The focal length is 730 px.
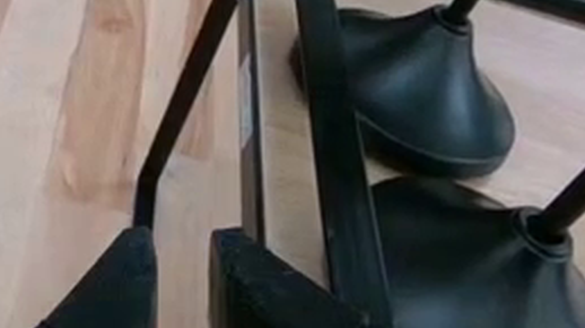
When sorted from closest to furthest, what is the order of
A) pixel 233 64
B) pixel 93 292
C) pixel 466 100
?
pixel 93 292 → pixel 466 100 → pixel 233 64

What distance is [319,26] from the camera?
174 mm

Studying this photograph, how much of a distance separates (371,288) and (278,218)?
1.38 inches

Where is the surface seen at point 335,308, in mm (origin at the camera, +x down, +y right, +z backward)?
(15, 4, -82)

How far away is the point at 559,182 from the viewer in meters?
0.24

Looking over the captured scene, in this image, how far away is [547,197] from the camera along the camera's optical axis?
0.23 meters

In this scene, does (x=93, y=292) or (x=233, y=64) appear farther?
(x=233, y=64)

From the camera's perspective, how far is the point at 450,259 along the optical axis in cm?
16.1

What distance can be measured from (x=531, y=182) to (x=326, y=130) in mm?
104

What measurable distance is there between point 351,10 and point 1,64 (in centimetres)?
22.9

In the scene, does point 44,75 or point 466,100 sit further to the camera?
point 44,75

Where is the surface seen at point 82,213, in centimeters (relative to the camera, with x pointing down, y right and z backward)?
(2.4, -9.9, -33.9)

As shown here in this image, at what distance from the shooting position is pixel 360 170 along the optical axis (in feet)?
0.47

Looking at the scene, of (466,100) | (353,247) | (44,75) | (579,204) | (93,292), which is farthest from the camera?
(44,75)

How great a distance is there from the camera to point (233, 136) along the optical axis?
0.42 metres

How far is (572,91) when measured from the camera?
28.0 cm

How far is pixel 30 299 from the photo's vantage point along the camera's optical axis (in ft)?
0.97

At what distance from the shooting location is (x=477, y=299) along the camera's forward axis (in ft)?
0.52

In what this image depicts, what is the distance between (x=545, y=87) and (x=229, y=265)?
0.21 meters

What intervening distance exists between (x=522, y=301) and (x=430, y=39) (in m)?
0.08

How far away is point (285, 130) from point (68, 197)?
0.649 ft

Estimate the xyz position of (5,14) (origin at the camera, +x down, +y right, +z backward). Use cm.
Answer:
(-8.9, -16.9, -41.2)
